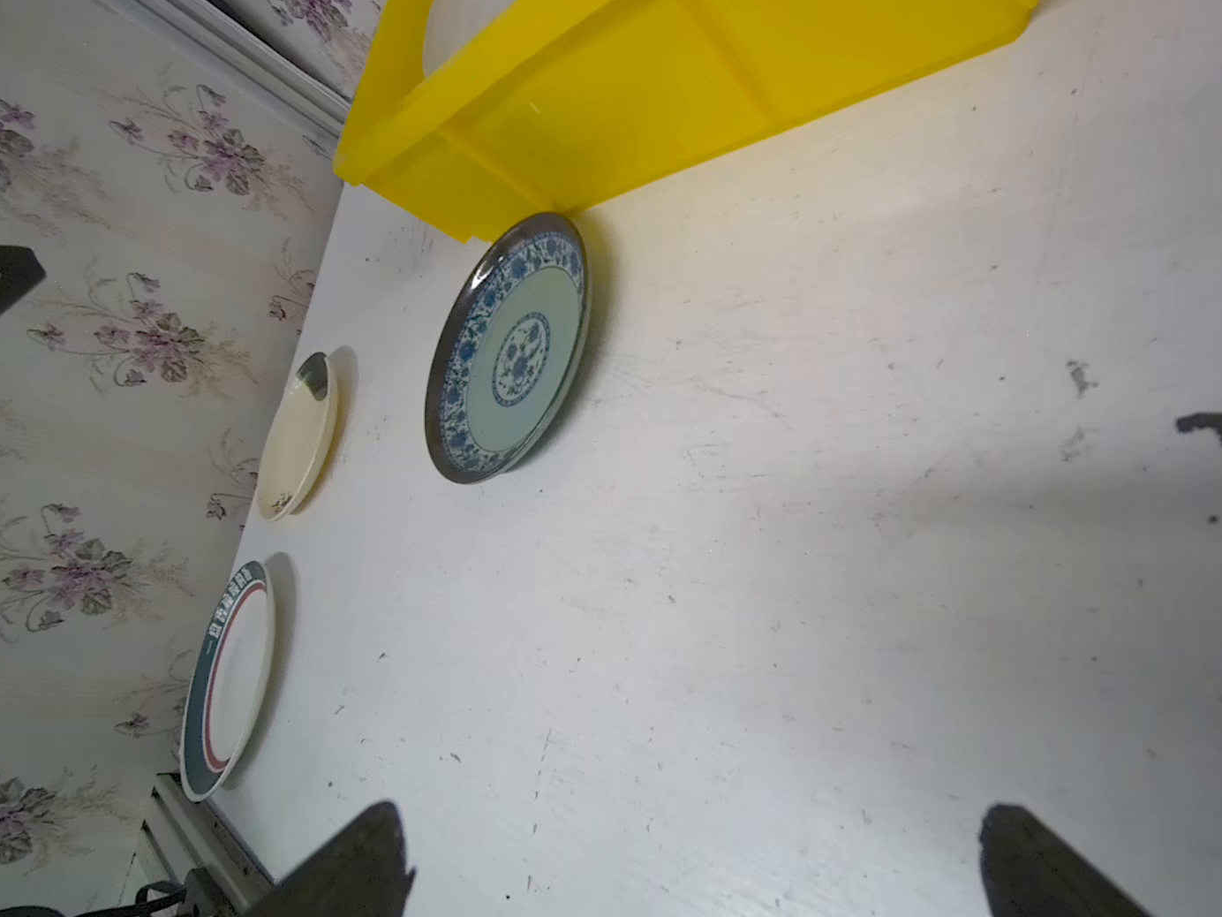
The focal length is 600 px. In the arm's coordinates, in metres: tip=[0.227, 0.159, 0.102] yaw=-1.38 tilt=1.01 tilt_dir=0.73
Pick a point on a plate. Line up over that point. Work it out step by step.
Plate: pixel (514, 332)
Going straight down, the gripper lands at: (900, 788)
Gap right in the image ≈ -0.204 m
Gap up in the image ≈ 0.223 m
Image right, in the arm's axes = (cos(yaw), sin(yaw)) = (cos(-1.38), sin(-1.38)) = (0.190, -0.982)
Image up, in the arm's axes = (-sin(yaw), cos(yaw)) = (0.982, 0.190)
Move = gap right × image right + gap up × image up = -0.204 × (0.190, -0.982) + 0.223 × (0.982, 0.190) = (0.180, 0.243) m
Goal = tip + move = (0.227, 0.159) + (0.180, 0.243) = (0.407, 0.402) m
Distance to move = √(0.180² + 0.243²) = 0.302 m
Lined up to begin with (within 0.02 m)? 0.302 ≥ 0.02, so no
